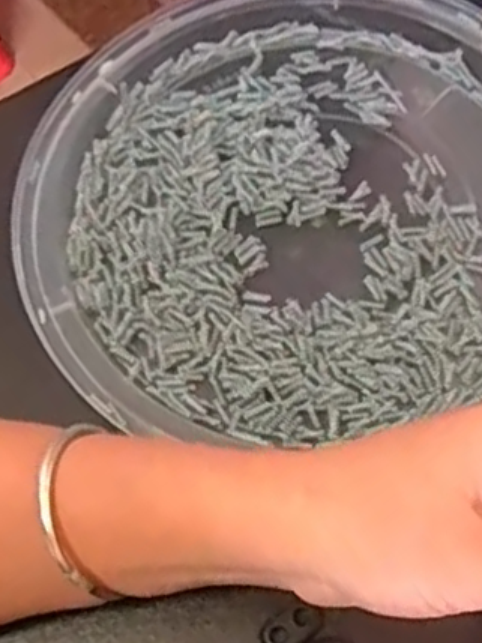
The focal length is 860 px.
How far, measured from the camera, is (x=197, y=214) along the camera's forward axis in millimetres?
367

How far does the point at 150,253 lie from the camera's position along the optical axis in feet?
1.174

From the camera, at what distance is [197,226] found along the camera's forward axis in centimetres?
36.5

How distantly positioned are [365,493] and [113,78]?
0.247m

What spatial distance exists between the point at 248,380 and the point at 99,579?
103 mm

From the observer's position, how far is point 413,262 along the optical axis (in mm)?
352

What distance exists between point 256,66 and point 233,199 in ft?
0.248

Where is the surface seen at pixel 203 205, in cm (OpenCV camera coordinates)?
(-1.5, -4.8, 36.8)

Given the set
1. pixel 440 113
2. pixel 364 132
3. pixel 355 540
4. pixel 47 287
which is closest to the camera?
pixel 355 540

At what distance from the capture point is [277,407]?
0.325m

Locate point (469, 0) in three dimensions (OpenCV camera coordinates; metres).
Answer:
(0.105, -0.147, 0.401)

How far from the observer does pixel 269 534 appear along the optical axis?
235 millimetres

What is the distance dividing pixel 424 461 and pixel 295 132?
19.7 centimetres

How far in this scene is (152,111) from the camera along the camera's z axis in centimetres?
39.5

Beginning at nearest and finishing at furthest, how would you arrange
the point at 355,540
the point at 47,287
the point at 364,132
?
the point at 355,540, the point at 47,287, the point at 364,132

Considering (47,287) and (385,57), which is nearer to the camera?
(47,287)

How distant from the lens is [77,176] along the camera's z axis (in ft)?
1.244

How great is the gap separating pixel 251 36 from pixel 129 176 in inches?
3.75

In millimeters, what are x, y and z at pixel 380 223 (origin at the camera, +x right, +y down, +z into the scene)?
(59, -41, 363)

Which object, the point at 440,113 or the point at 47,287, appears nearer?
the point at 47,287

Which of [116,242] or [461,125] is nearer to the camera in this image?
[116,242]

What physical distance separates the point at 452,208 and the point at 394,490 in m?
0.176

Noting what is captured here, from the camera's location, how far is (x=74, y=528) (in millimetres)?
247
